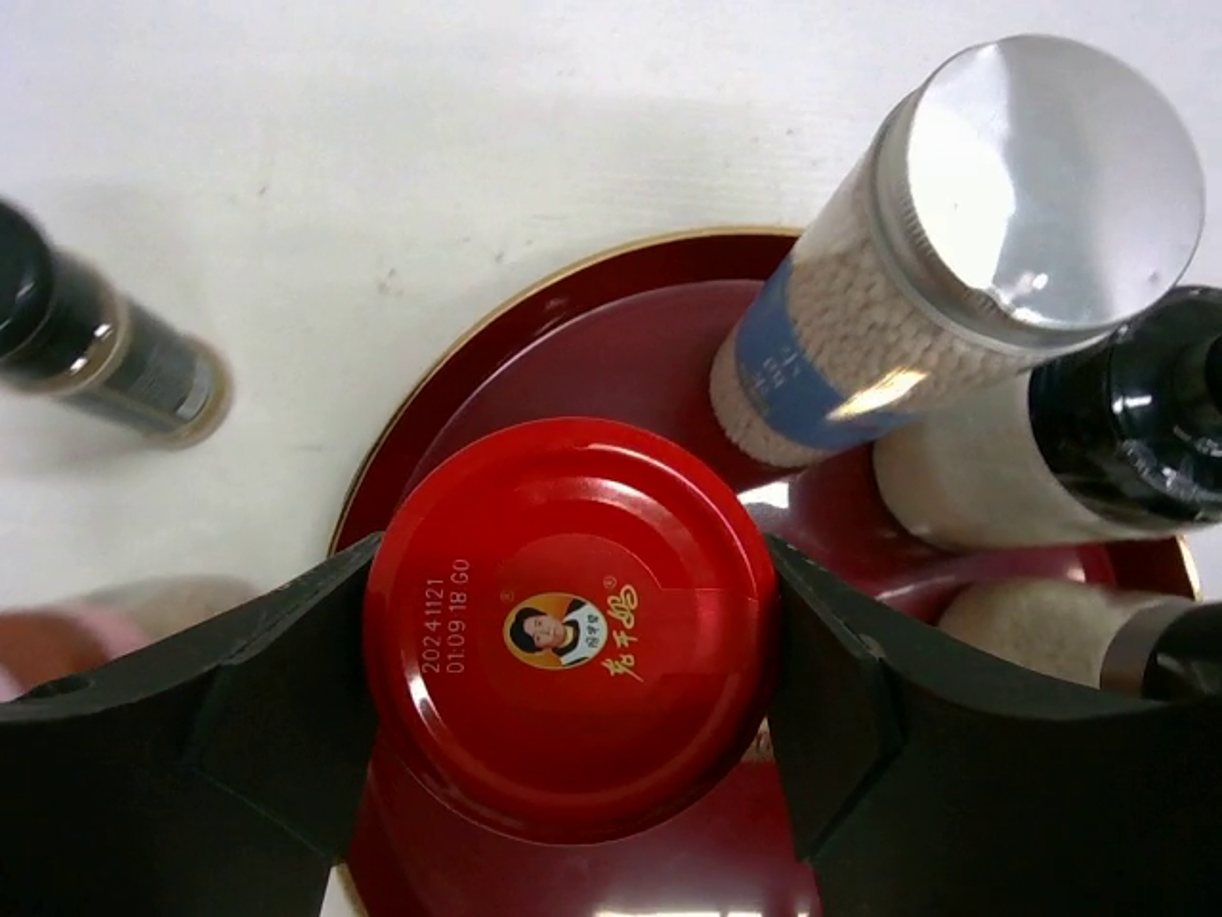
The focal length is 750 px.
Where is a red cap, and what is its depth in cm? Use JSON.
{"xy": [569, 606], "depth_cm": 11.5}
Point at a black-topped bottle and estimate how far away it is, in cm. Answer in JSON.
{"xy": [79, 344], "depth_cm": 18.3}
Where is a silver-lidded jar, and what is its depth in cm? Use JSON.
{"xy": [1020, 209], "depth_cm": 12.9}
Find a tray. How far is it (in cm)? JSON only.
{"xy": [613, 339], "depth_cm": 27.6}
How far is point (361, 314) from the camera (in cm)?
27.4
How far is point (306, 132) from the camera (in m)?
0.283
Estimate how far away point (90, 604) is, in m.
0.252
